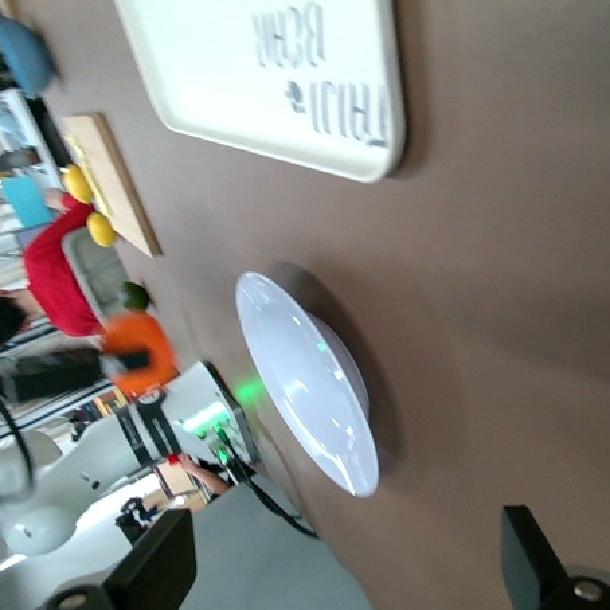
Find: distance between gripper tips and the plate at (307, 368). I need it in millimetres.
334 mm
